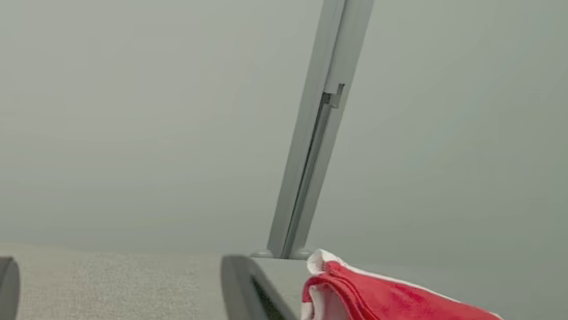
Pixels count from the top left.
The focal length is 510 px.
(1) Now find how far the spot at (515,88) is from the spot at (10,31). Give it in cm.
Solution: 72.6 cm
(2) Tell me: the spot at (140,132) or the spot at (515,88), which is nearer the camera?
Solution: the spot at (140,132)
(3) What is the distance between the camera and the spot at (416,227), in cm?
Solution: 92.1 cm
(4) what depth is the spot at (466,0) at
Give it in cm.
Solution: 81.1 cm
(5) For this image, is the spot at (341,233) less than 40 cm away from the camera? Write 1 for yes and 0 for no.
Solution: 0
